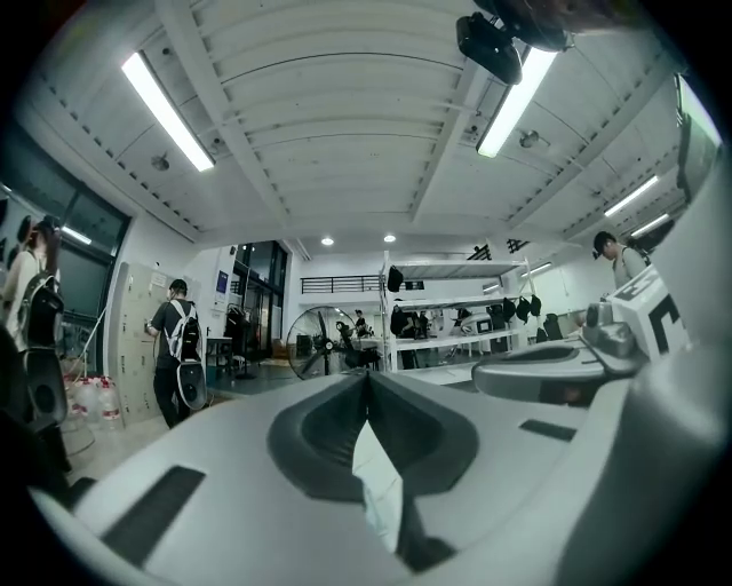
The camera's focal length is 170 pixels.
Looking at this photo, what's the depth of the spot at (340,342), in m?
Roughly 1.67 m.
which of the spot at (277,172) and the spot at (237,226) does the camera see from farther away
The spot at (237,226).
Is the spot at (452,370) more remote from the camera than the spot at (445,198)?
No.
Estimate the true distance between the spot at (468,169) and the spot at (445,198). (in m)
Estimated: 0.55 m.
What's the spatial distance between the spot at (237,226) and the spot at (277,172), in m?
Straight line: 1.41 m.
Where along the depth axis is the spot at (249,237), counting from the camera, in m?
2.41 m.
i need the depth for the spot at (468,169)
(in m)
1.64 m or so.
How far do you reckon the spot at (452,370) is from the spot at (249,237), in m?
Close to 3.44 m.
